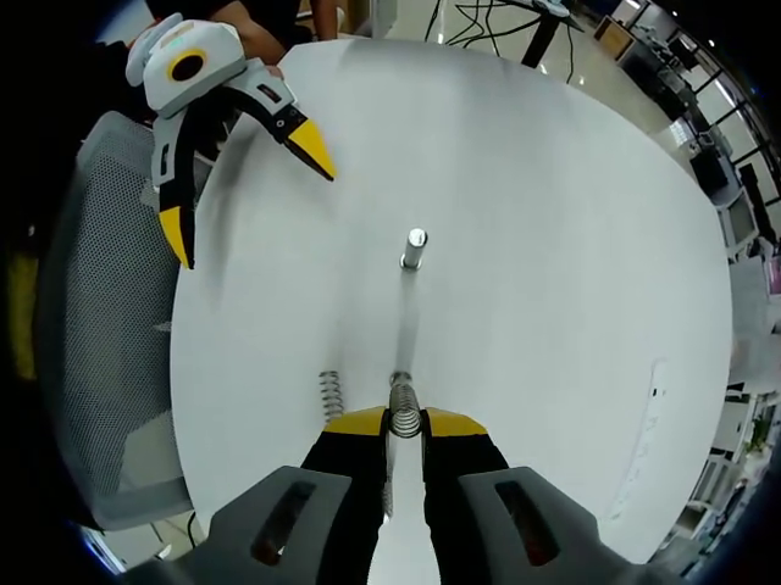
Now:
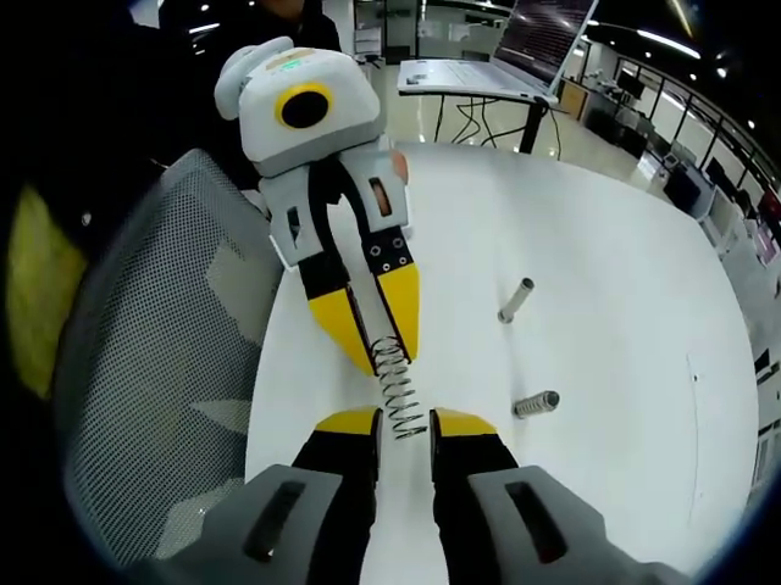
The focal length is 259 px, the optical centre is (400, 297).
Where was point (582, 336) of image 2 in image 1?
[517, 308]
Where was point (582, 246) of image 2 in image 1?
[560, 190]
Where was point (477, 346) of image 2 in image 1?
[368, 296]
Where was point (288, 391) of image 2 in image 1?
[196, 324]
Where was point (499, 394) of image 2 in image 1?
[382, 356]
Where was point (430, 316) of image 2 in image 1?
[323, 253]
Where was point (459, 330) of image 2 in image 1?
[351, 274]
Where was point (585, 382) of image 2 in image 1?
[501, 365]
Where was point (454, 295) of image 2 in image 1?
[357, 229]
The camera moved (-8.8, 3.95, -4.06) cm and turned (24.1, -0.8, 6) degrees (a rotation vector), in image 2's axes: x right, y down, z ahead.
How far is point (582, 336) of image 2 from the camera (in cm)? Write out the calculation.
In image 1: (517, 308)
Lens distortion: too large to triangulate
Estimated depth ~ 22.6 cm
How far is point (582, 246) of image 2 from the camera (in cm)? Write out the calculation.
In image 1: (560, 190)
Lens distortion: too large to triangulate
Estimated depth ~ 29.5 cm
